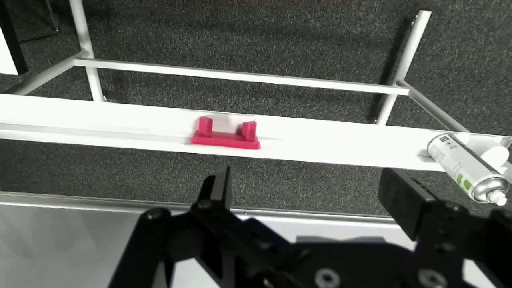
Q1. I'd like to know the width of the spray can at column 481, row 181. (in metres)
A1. 0.073 m

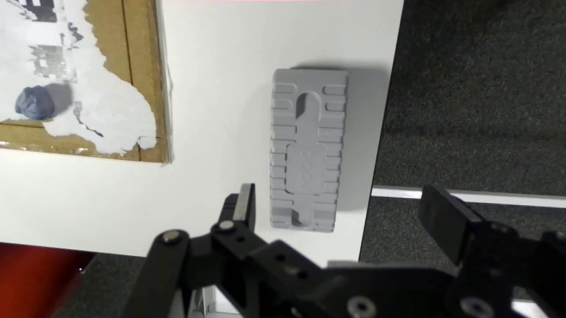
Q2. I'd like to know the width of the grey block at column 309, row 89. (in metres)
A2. 0.050 m

